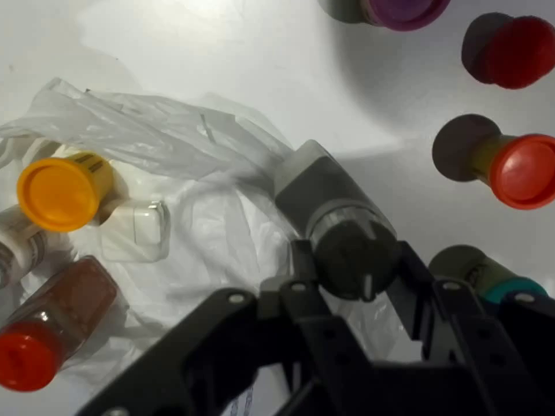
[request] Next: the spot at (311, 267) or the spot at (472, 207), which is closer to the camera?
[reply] the spot at (311, 267)
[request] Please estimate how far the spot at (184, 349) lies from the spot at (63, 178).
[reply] 22 centimetres
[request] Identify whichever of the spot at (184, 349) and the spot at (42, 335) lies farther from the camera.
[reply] the spot at (42, 335)
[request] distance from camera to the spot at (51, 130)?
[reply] 27 centimetres
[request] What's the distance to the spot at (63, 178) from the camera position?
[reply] 28 centimetres
